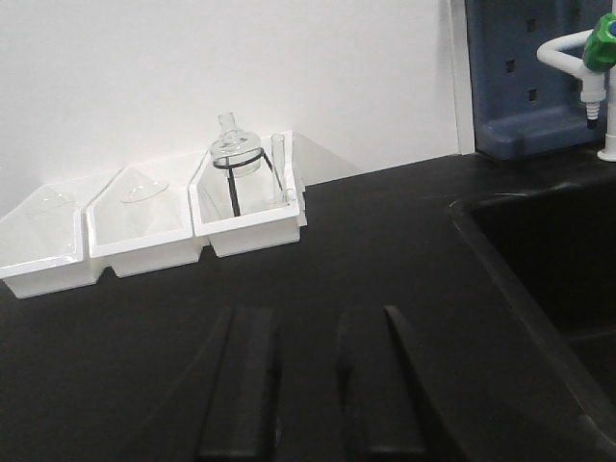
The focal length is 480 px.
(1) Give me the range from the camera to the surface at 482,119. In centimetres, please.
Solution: Its depth is about 81.5 centimetres.
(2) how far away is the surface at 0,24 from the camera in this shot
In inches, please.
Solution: 30.0 inches.
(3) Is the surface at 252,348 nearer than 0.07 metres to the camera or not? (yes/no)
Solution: No.
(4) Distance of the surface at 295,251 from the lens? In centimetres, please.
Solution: The depth is 68.1 centimetres.
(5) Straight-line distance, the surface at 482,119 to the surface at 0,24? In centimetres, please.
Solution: Roughly 80.1 centimetres in a straight line.
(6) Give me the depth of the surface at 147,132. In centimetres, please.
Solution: 84.3 centimetres from the camera.
